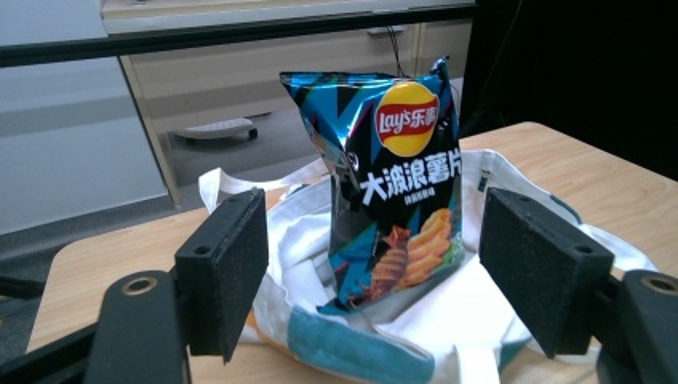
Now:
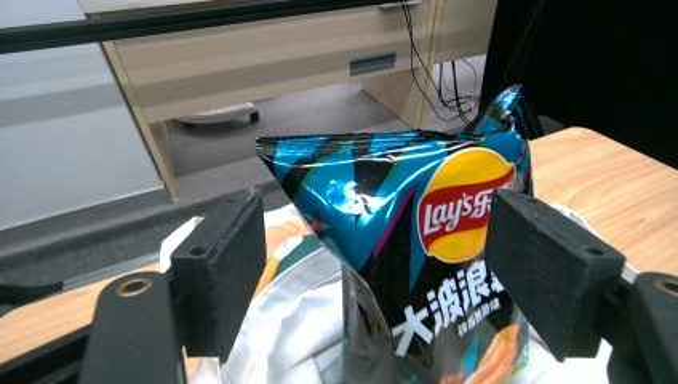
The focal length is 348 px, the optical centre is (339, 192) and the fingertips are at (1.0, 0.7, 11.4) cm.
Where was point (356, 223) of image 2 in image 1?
[337, 119]
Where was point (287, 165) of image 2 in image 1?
[297, 86]
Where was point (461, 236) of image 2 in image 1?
[405, 138]
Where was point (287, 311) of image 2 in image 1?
[290, 224]
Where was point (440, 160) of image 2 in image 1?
[388, 88]
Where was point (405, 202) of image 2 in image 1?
[366, 111]
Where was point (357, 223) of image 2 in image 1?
[338, 118]
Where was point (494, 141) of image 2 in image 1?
[423, 79]
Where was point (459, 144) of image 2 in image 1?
[400, 80]
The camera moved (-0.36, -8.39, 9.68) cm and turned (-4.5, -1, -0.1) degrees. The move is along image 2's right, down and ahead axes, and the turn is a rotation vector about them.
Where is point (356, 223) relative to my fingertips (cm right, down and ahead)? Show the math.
In image 1: (337, 119)
Lens distortion: small
Corrected for the turn = (337, 119) rotated by (4.5, 1, 0.1) degrees = (343, 90)
Disparity in y = 90 - 223 = -133 px
Pixels from centre = 90 - 192 = -102 px
Depth = (focal length * move down - pixels from centre * move ahead) / disparity = (348 * (-8.39) - (-102) * 9.68) / (-133) = (-2919.72 - (-987.36)) / (-133) = -1932.36 / (-133) = 14.5 cm
Right of the camera = (x - centre x) * depth / focal length = (356 - 339) * 14.5 / 348 = 0.7 cm
Down from the camera = (y - centre y) * depth / focal length = (223 - 192) * 14.5 / 348 = 1.3 cm
From the fingertips = (right, down, depth) - fingertips = (0.7, 1.3, 14.5) - (1.0, 0.7, 11.4) = (-0.3, 0.6, 3.1) cm
Is that point where the fingertips would close? no
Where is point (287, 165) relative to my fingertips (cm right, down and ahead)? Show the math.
In image 1: (297, 86)
Lens distortion: small
Corrected for the turn = (297, 86) rotated by (4.5, 1, 0.1) degrees = (302, 56)
Disparity in y = 56 - 165 = -109 px
Pixels from centre = 56 - 192 = -136 px
Depth = (focal length * move down - pixels from centre * move ahead) / disparity = (348 * (-8.39) - (-136) * 9.68) / (-109) = (-2919.72 - (-1316.48)) / (-109) = -1603.24 / (-109) = 14.7 cm
Right of the camera = (x - centre x) * depth / focal length = (287 - 339) * 14.7 / 348 = -2.2 cm
Down from the camera = (y - centre y) * depth / focal length = (165 - 192) * 14.7 / 348 = -1.1 cm
From the fingertips = (right, down, depth) - fingertips = (-2.2, -1.1, 14.7) - (1.0, 0.7, 11.4) = (-3.2, -1.8, 3.3) cm
Is that point where the fingertips would close? no
